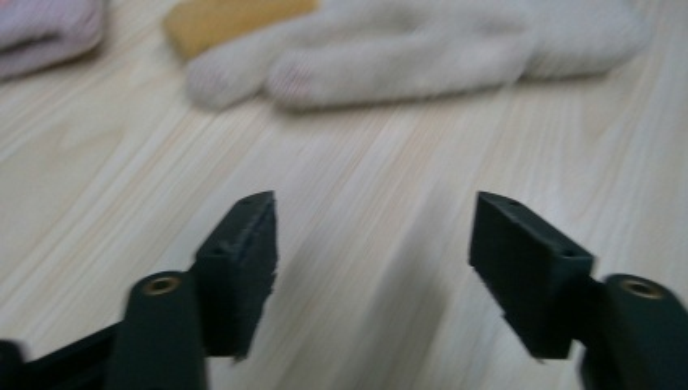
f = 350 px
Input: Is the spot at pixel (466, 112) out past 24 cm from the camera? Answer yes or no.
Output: No
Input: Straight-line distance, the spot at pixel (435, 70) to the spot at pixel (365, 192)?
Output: 5.7 cm
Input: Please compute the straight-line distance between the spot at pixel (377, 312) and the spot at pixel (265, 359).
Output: 3.7 cm
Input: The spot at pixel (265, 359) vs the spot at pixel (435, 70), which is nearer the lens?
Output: The spot at pixel (265, 359)
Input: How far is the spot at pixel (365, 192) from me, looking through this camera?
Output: 13.1 cm
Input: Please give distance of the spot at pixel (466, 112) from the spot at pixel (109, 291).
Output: 14.8 cm
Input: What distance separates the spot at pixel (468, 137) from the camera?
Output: 14.4 cm
